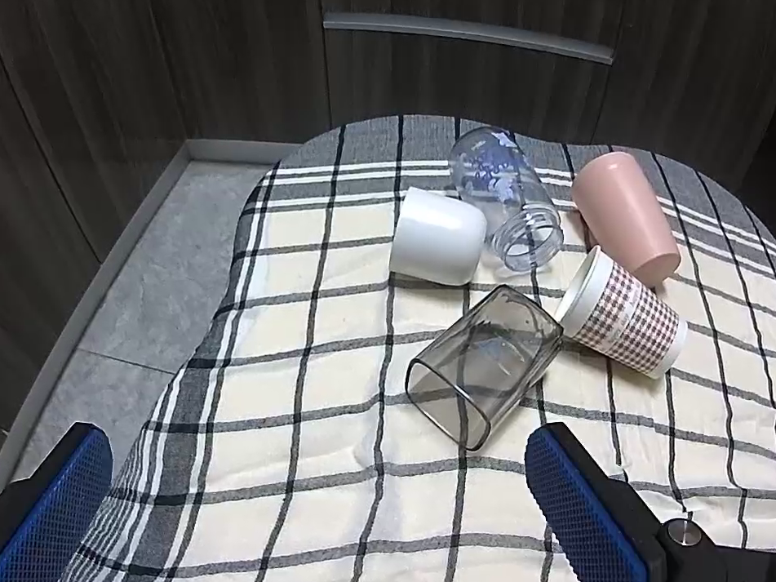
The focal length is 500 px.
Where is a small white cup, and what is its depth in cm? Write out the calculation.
Location: (439, 237)
Edges: (395, 227), (481, 249)
Apparent size = √((481 - 395)² + (249 - 227)²) = 89 px
Actual size ≈ 6.5 cm
Distance = focal length · actual size / apparent size = 500 · 6.5 / 89 = 36.5 cm
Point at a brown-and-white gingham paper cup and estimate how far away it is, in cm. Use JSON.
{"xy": [611, 310], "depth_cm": 30.2}
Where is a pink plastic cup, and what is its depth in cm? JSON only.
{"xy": [616, 200], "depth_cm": 36.5}
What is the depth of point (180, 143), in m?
1.227
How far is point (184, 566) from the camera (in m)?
0.266
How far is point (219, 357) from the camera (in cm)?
36.7
